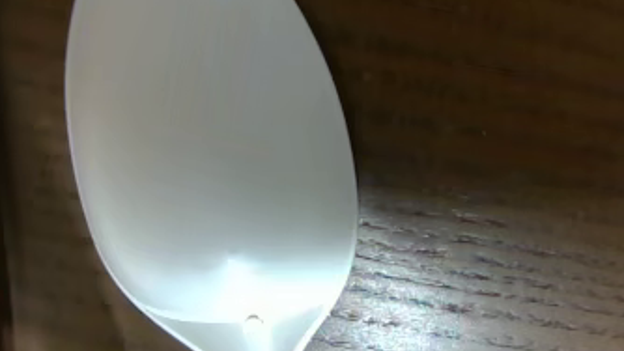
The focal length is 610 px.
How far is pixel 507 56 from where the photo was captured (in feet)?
0.252

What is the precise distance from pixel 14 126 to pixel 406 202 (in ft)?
0.176

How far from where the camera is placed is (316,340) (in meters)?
0.096

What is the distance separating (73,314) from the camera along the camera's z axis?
0.321 feet

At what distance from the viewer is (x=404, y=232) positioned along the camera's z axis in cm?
8.7

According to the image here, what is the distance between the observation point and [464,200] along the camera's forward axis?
84 mm

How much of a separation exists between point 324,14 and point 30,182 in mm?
47

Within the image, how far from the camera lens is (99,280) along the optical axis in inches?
3.75

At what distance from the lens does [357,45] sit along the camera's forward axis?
78mm

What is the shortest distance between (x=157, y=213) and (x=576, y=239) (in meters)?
0.060

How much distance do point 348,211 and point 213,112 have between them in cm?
2.2

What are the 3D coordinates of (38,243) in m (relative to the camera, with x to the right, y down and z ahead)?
(-0.039, 0.010, 0.094)

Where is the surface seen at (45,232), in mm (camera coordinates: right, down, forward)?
(-38, 8, 93)

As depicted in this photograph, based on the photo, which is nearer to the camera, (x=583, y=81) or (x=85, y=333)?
(x=583, y=81)

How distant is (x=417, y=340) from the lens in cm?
9.4

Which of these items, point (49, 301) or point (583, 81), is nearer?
point (583, 81)

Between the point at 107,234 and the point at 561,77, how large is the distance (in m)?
0.065

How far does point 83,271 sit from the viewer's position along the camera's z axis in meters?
0.095

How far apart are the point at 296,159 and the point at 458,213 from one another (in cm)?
2.4

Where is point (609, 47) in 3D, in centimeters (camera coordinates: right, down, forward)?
(3.8, -1.7, 7.5)
